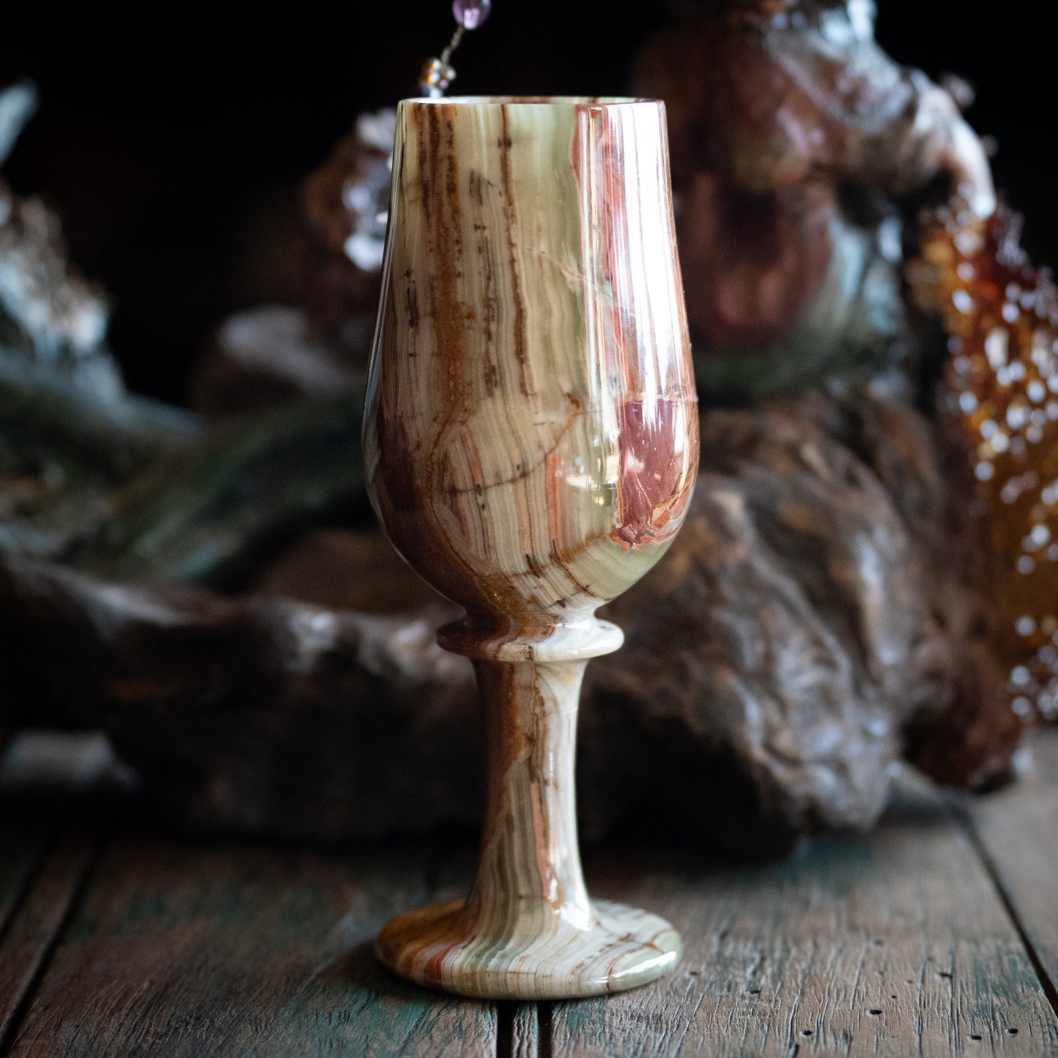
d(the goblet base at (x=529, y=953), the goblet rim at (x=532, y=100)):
6 in.
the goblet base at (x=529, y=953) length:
2 in.
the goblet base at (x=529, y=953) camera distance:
15 in.
